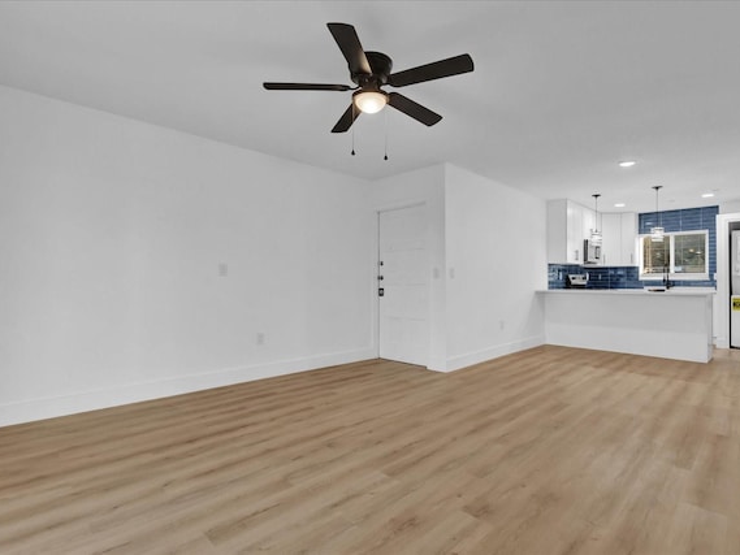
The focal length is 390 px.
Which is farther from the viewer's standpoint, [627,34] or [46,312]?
[46,312]

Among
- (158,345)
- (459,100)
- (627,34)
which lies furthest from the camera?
(158,345)

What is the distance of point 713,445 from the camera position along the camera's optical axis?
2.62 metres

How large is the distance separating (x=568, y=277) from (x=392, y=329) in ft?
13.8

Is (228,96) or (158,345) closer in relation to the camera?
(228,96)

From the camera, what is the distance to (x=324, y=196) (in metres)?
5.18

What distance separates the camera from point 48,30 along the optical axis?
2.41 meters

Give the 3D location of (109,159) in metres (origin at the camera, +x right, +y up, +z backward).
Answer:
(-2.30, 1.05, -3.59)

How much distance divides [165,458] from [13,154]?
2662 millimetres

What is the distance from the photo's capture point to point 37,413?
3.22 meters

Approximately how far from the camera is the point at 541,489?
6.93 feet

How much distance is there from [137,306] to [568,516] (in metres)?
3.72

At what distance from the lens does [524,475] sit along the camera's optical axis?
7.46 ft

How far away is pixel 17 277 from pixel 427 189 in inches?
162

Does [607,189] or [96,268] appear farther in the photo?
[607,189]

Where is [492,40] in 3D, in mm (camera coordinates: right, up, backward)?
(746, 1437, -2363)

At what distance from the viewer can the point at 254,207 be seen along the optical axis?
451 centimetres

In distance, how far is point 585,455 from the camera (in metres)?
2.50

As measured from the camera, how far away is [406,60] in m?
2.57

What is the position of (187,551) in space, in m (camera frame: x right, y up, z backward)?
(-0.76, -1.15, -1.68)

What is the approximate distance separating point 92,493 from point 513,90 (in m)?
3.74

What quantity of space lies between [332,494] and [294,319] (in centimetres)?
288

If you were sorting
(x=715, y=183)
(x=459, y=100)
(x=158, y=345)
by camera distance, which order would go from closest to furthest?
1. (x=459, y=100)
2. (x=158, y=345)
3. (x=715, y=183)
